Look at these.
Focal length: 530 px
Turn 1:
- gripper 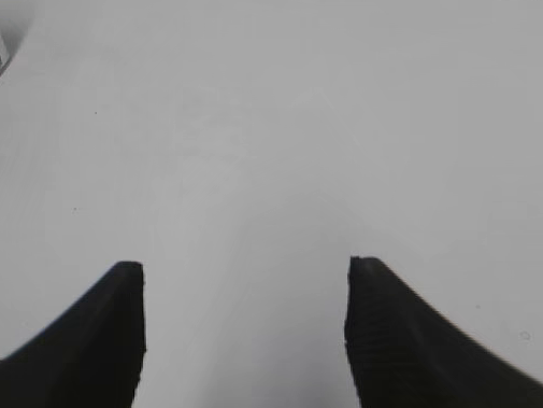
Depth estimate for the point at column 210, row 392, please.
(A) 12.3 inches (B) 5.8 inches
A
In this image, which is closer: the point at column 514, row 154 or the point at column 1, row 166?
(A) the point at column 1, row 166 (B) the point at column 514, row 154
A
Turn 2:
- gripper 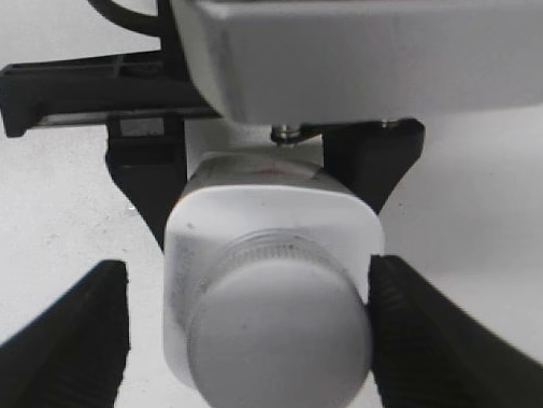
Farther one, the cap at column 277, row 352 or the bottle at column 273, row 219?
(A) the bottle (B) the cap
A
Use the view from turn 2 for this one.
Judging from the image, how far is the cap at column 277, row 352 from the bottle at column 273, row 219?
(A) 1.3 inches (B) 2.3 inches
A
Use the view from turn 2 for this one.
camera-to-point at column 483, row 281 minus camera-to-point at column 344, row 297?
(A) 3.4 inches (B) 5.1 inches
B
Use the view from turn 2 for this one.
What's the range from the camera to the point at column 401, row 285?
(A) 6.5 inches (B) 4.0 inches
B
